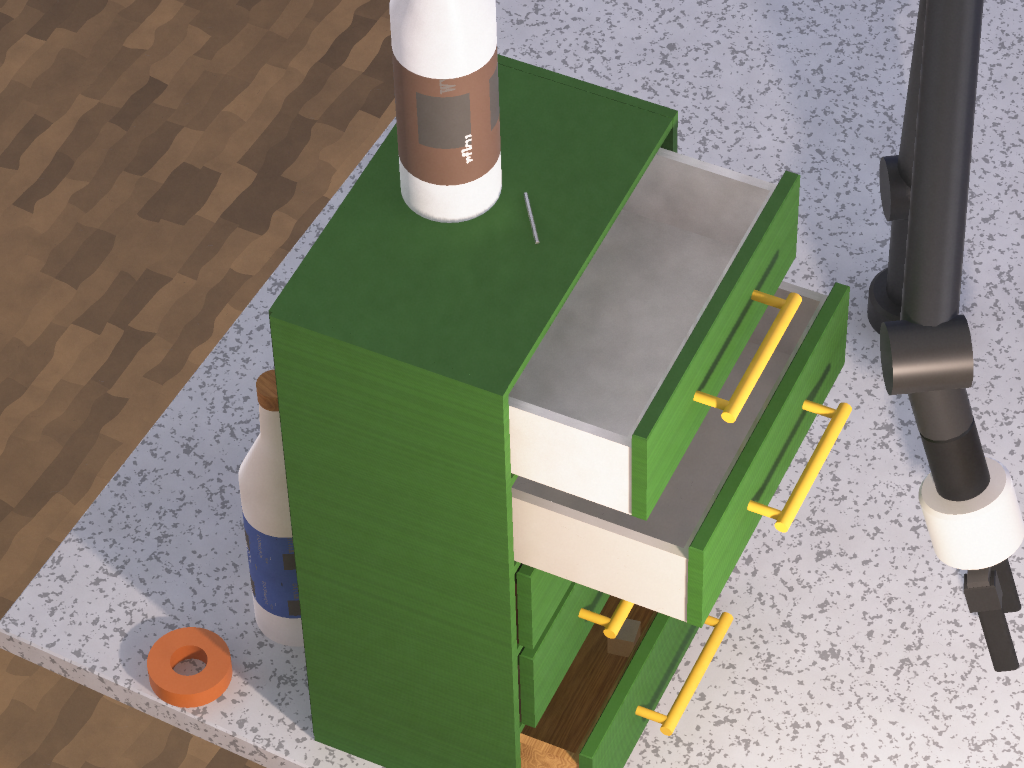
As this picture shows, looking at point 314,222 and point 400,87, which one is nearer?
point 400,87

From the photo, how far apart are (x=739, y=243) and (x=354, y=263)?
32.3 centimetres

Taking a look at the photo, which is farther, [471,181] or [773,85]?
[773,85]

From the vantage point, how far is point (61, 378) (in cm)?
434.5

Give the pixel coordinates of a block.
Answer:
(625, 638)

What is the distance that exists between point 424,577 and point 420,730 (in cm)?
21.1

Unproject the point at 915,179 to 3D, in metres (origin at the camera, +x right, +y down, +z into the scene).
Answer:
(0.312, -0.158, 2.884)

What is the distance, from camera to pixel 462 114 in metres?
2.692

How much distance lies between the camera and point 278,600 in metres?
3.143

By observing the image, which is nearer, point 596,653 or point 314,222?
point 596,653

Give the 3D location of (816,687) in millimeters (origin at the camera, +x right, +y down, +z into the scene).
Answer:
(257, 256, 3149)

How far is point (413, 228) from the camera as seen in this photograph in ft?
9.099

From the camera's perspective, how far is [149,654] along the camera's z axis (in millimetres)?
3163

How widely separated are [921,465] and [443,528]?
2.103 ft

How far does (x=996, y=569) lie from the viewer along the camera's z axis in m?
3.053

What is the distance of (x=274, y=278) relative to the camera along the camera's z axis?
346.6cm

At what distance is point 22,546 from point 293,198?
0.602m

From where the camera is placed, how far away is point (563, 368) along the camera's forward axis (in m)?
2.815
